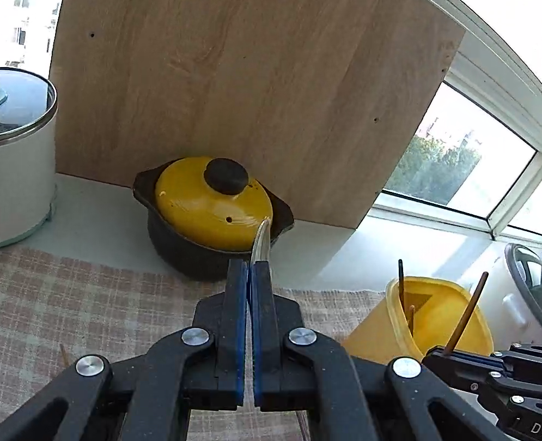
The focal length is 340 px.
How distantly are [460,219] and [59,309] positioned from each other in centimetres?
94.5

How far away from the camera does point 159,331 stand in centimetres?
32.7

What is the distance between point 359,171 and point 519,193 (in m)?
0.705

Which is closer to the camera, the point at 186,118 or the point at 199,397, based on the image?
the point at 199,397

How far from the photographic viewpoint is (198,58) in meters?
0.365

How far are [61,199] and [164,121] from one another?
0.177 m

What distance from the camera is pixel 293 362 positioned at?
7.9 cm

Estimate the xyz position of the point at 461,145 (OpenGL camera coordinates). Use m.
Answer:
(0.462, 0.166, -0.702)

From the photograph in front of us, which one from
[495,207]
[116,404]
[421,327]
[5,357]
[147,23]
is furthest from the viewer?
[495,207]

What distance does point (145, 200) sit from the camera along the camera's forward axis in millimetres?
348

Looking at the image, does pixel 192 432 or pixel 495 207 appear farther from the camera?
pixel 495 207

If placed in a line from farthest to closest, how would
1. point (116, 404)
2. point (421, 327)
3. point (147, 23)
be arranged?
point (421, 327), point (147, 23), point (116, 404)

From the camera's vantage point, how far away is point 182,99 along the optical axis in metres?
0.395

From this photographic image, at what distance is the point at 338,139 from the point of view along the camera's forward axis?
0.490 m

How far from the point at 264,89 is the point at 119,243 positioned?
0.269 metres

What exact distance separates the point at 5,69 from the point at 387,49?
1.667 feet

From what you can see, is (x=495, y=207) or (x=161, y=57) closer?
(x=161, y=57)

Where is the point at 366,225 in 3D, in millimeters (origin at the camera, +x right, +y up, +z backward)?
(193, -12, -662)

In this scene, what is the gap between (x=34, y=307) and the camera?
271 mm

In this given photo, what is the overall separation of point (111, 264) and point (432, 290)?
1.222 feet

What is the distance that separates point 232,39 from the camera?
1.179ft

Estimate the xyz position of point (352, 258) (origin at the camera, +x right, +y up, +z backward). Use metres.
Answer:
(0.139, -0.065, -0.562)

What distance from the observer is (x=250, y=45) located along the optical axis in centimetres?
36.9
